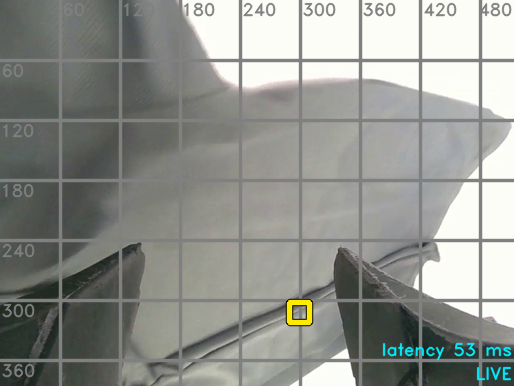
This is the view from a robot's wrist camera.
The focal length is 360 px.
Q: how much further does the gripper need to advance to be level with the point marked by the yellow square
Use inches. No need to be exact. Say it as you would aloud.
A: Two inches
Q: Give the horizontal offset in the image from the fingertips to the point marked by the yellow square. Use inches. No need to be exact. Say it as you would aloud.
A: Two inches to the right
